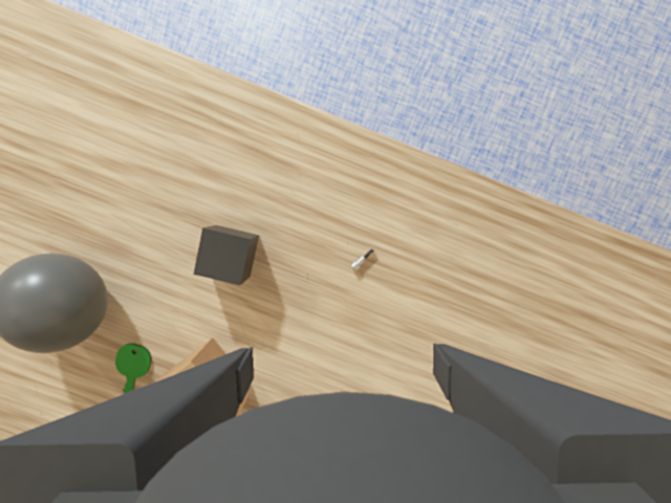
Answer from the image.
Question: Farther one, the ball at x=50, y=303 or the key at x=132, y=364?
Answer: The key is the farther one.

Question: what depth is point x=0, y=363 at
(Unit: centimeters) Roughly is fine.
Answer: Its depth is about 32 centimetres.

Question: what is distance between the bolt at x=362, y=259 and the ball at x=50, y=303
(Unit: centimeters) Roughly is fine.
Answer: That's roughly 20 centimetres.

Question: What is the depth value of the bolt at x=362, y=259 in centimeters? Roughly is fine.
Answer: 30 centimetres.

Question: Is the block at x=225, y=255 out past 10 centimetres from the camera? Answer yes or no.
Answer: yes

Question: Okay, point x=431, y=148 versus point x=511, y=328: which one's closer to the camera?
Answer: Point x=511, y=328 is in front.

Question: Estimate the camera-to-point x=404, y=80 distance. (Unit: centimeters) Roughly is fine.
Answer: Maybe 106 centimetres.

